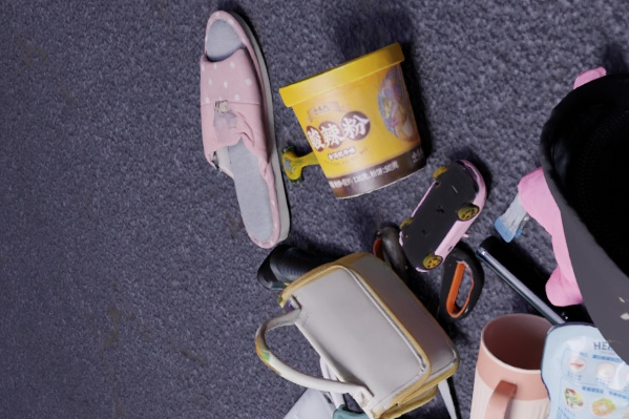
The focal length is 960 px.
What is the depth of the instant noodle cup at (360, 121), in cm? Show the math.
Edges: (335, 67), (361, 195)
Real size across the line of sight ≈ 12.2 cm
Size in the image = √((361 − 335)² + (195 − 67)²) = 131 px
Distance = focal length × real size ÷ size in the image = 960 × 12.2 ÷ 131 = 89.4 cm
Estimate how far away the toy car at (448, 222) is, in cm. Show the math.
Edges: (475, 166), (411, 265)
Real size across the line of sight ≈ 11.0 cm
Size in the image = √((475 − 411)² + (265 − 166)²) = 118 px
Distance = focal length × real size ÷ size in the image = 960 × 11.0 ÷ 118 = 89.5 cm
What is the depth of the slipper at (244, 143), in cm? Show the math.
Edges: (223, 10), (259, 247)
Real size across the line of sight ≈ 27.6 cm
Size in the image = √((259 − 223)² + (247 − 10)²) = 240 px
Distance = focal length × real size ÷ size in the image = 960 × 27.6 ÷ 240 = 110.4 cm
